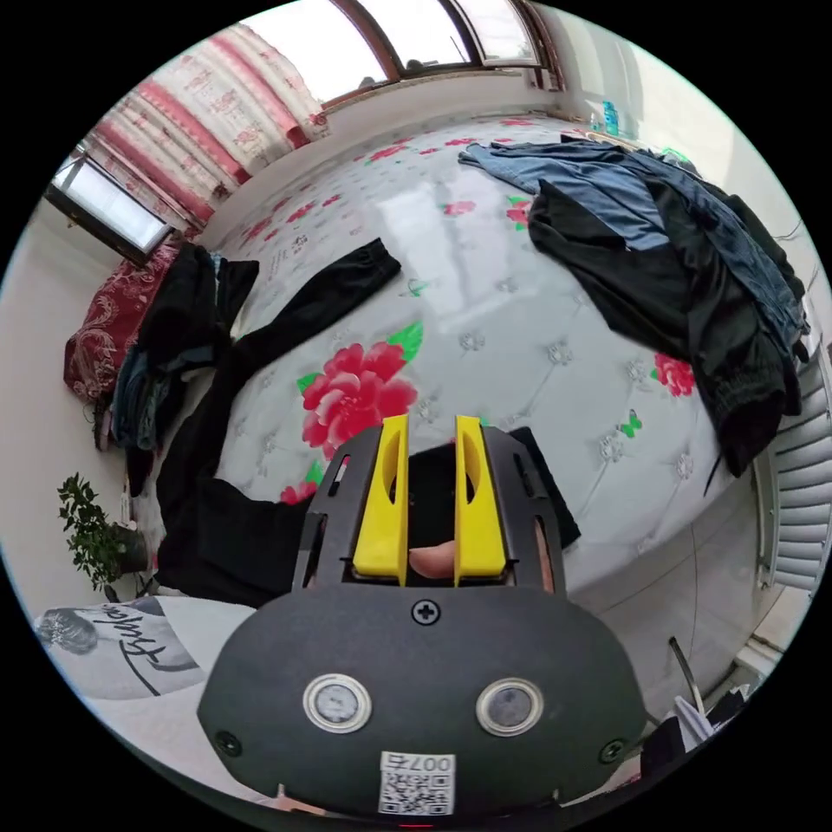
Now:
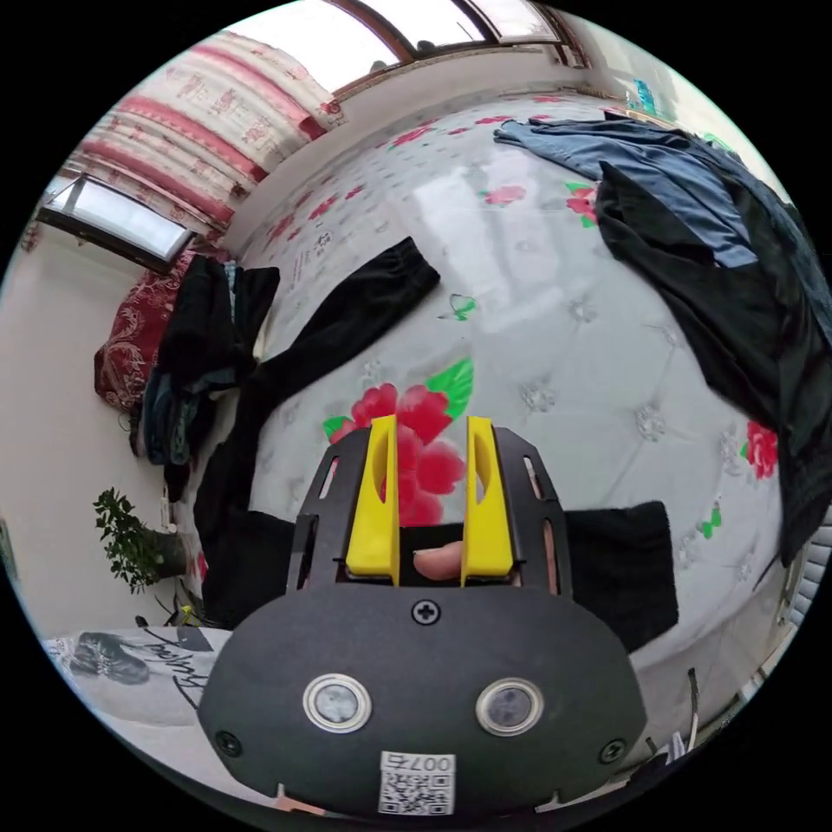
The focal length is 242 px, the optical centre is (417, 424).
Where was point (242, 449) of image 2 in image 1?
[213, 417]
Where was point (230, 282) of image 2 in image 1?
[215, 269]
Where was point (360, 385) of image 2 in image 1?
[332, 348]
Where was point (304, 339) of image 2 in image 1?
[284, 316]
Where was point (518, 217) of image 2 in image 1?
[467, 224]
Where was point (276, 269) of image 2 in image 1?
[256, 263]
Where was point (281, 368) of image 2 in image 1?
[261, 339]
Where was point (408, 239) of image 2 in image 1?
[377, 240]
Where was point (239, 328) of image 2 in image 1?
[221, 309]
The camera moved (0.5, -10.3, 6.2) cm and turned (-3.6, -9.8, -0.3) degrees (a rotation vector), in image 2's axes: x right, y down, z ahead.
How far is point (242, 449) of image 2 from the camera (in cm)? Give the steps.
Same point in image 1: (213, 417)
Lens distortion: too large to triangulate
Estimated depth ~ 43.4 cm
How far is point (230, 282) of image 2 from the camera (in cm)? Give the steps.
Same point in image 1: (215, 269)
Lens distortion: too large to triangulate
Estimated depth ~ 44.8 cm
